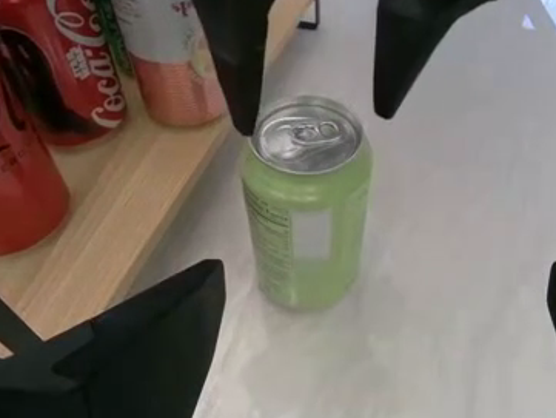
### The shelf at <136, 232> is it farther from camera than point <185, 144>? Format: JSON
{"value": false}

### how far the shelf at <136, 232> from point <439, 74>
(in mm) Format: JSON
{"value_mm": 316}

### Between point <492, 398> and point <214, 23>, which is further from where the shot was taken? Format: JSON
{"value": "point <492, 398>"}

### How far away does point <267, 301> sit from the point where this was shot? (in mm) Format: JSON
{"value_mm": 312}

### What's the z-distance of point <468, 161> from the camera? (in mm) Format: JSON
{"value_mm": 384}

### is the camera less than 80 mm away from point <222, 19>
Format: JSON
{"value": false}

